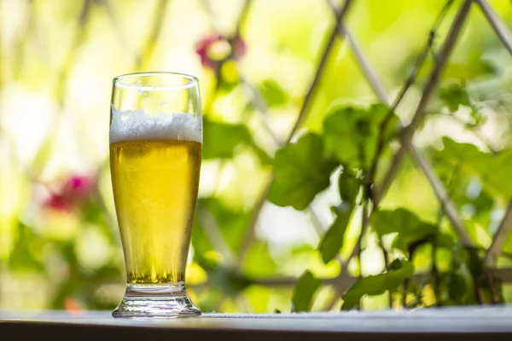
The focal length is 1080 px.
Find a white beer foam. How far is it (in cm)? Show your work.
Location: (154, 126)
Endpoints: (110, 124), (201, 128)
Size in the image = sqrt((201 - 110)^2 + (128 - 124)^2) = 91 px
Real size ≈ 6.8 cm
Distance = focal length * real size / size in the image = 1080 * 6.8 / 91 = 80.7 cm
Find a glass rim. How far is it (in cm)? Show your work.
Location: (155, 88)
Endpoints: (113, 81), (198, 81)
Size in the image = 198 - 113 = 85 px
Real size ≈ 6.6 cm
Distance = focal length * real size / size in the image = 1080 * 6.6 / 85 = 83.9 cm
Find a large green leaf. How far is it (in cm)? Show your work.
Location: (341, 216)
Endpoints: (326, 262), (352, 174)
Size in the image = sqrt((352 - 326)^2 + (262 - 174)^2) = 92 px
Real size ≈ 8.4 cm
Distance = focal length * real size / size in the image = 1080 * 8.4 / 92 = 98.6 cm
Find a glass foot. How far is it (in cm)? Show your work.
Location: (155, 302)
Endpoints: (120, 303), (198, 308)
Size in the image = sqrt((198 - 120)^2 + (308 - 303)^2) = 78 px
Real size ≈ 5.7 cm
Distance = focal length * real size / size in the image = 1080 * 5.7 / 78 = 78.9 cm
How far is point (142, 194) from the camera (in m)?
0.79
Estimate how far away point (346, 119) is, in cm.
104.1
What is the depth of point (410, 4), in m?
1.43
